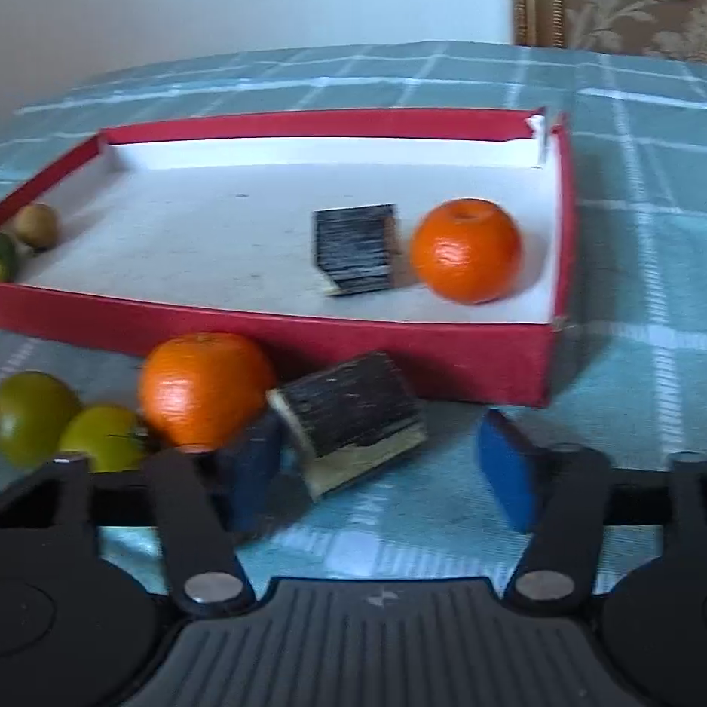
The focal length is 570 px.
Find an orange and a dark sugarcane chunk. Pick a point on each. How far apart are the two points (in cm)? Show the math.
Orange: at (467, 252), depth ~ 20.5 cm
Dark sugarcane chunk: at (350, 415), depth ~ 14.7 cm
Gap across the image ~ 6.2 cm
Depth gap = 20.5 - 14.7 = 5.8 cm
Distance = sqrt(gap across the image**2 + depth gap**2) = sqrt(6.2**2 + 5.8**2) = 8.5 cm
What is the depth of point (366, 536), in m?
0.14
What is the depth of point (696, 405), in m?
0.17
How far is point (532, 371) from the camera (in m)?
0.17
